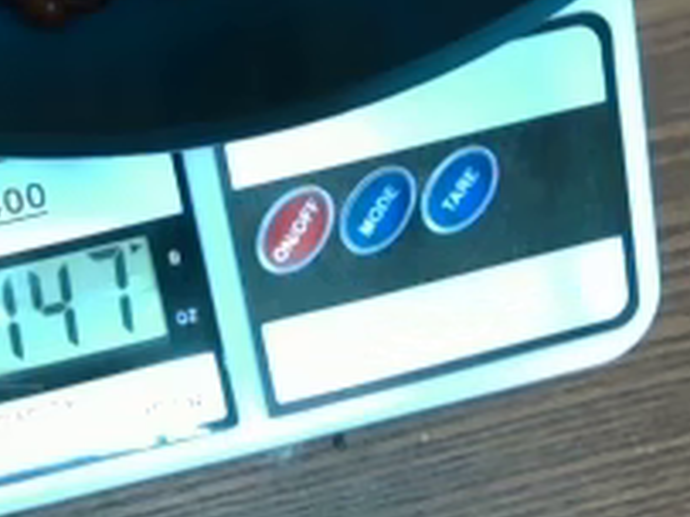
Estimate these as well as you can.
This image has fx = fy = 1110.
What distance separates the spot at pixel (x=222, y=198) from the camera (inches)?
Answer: 7.2
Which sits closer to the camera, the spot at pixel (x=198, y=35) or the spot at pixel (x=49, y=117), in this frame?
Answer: spot at pixel (x=49, y=117)
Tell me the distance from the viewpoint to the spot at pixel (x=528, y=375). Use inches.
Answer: 8.0
